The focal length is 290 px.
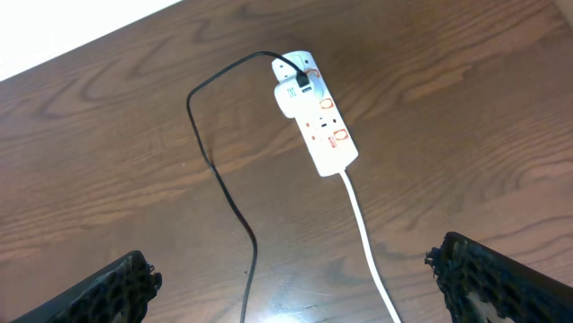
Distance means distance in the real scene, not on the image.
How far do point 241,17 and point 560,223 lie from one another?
1.936ft

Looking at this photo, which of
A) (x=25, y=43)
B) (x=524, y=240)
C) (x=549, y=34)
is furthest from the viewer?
(x=25, y=43)

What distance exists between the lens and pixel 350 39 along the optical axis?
0.49 metres

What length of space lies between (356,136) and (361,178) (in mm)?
67

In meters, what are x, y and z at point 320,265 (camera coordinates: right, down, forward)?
(0.055, 0.155, 0.430)

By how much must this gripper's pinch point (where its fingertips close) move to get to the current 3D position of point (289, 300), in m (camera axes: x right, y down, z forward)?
(0.009, 0.171, 0.332)

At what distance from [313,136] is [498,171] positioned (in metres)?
0.27

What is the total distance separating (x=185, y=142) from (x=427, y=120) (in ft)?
1.29

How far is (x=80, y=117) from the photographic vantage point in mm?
529

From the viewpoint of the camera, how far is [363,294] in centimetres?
41.5

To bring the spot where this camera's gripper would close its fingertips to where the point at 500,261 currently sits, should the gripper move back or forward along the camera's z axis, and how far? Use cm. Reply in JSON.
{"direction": "back", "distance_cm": 2.4}

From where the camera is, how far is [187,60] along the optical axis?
1.712ft

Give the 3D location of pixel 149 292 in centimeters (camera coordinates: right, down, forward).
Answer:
(-4.4, 4.3, 9.4)

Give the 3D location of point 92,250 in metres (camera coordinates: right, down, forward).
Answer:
(-0.318, 0.150, 0.479)

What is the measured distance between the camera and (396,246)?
421 millimetres

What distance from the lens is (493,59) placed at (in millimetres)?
452

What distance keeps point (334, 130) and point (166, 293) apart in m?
0.36

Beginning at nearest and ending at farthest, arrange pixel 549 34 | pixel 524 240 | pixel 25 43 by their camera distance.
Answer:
pixel 524 240 < pixel 549 34 < pixel 25 43

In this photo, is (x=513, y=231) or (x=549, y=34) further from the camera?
(x=549, y=34)

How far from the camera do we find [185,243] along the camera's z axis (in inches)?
18.15

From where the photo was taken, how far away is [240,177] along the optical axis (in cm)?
46.9

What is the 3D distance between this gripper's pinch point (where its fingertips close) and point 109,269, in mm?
50

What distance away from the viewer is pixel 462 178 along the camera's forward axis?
0.43 meters

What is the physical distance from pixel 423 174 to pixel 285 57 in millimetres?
281

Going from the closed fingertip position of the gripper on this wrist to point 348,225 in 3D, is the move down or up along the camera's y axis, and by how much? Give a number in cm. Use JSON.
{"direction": "down", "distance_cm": 6.3}

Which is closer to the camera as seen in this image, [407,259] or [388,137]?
[407,259]

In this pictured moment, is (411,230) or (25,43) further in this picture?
(25,43)
